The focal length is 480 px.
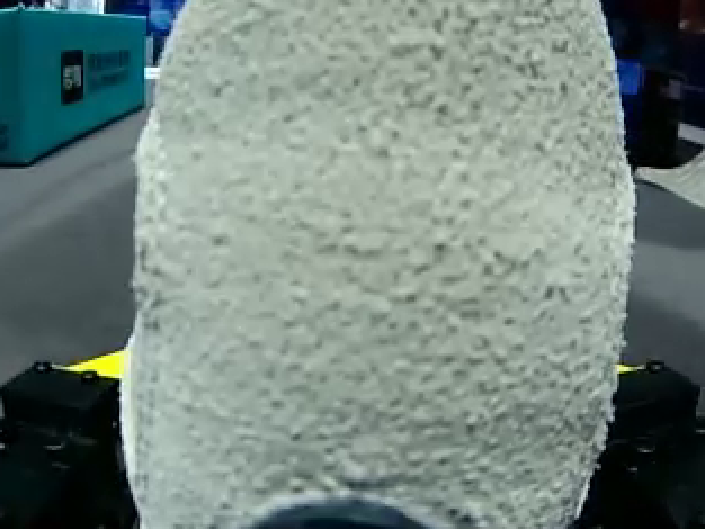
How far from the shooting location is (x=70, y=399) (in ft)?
0.222

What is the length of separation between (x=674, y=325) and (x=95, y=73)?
58.5 centimetres

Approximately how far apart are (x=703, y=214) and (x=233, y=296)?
427 mm

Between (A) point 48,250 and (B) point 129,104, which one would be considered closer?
(A) point 48,250

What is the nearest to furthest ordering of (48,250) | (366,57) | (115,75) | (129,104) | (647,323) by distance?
(366,57), (647,323), (48,250), (115,75), (129,104)

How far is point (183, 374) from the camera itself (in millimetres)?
52

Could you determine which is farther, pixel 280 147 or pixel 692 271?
pixel 692 271

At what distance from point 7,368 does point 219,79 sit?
15.5 cm

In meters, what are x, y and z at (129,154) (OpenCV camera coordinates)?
(-0.213, -0.097, 0.409)

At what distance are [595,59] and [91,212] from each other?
303 mm

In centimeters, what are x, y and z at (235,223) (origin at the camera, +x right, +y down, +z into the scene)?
(-1.2, -0.4, 4.9)

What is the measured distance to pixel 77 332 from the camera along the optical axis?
6.55 inches

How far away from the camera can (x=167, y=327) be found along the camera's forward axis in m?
0.053

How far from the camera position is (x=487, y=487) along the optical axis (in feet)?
0.168

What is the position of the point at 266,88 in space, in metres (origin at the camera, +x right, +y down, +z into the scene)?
(-0.009, -0.018, 0.048)

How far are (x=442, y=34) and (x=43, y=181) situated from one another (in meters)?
0.378

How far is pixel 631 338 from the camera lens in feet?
0.590

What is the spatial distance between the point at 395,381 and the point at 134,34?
2.236 ft

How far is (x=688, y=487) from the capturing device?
50 mm

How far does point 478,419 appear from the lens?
0.050 meters

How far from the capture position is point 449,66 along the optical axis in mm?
46

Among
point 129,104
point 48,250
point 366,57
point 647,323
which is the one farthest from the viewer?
point 129,104

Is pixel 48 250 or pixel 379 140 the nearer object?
pixel 379 140
